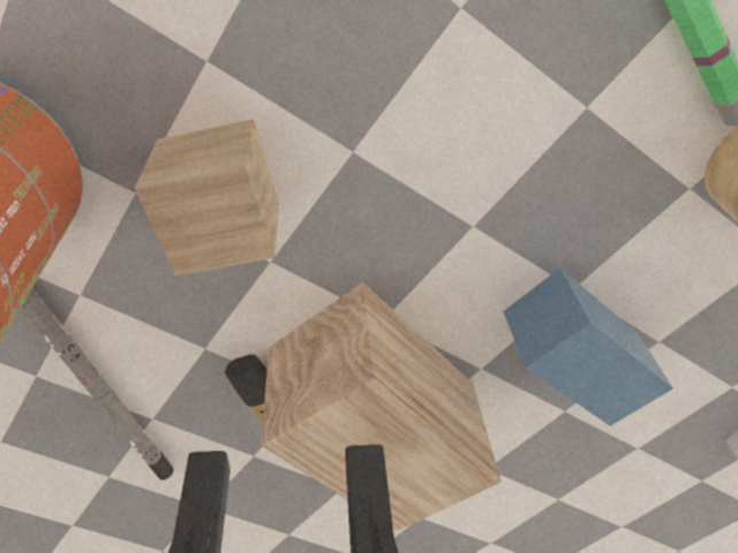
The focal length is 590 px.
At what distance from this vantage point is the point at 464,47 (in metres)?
0.16

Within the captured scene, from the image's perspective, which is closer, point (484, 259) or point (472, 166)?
point (472, 166)

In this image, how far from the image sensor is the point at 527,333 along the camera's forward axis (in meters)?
0.20

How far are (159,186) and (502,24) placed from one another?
0.311ft

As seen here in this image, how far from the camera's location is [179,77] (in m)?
0.15

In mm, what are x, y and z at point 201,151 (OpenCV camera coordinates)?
(-43, -32, 151)

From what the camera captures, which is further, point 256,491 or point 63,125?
point 256,491

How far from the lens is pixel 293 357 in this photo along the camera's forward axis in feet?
0.65

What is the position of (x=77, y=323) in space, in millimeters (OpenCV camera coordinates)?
(-101, 16, 201)

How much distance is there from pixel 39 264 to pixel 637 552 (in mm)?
326

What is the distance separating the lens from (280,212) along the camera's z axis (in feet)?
0.59

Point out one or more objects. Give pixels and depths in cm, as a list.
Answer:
- USB stick [249, 381]: 21.1 cm
- cube [211, 198]: 14.5 cm
- block [373, 400]: 16.9 cm
- pencil [95, 384]: 21.1 cm

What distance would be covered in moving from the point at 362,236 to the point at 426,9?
69 mm

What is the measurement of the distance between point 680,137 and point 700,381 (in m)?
0.11

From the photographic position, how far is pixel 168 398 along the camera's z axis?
0.23 m

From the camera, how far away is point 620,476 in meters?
0.28

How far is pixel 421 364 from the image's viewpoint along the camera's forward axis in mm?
200
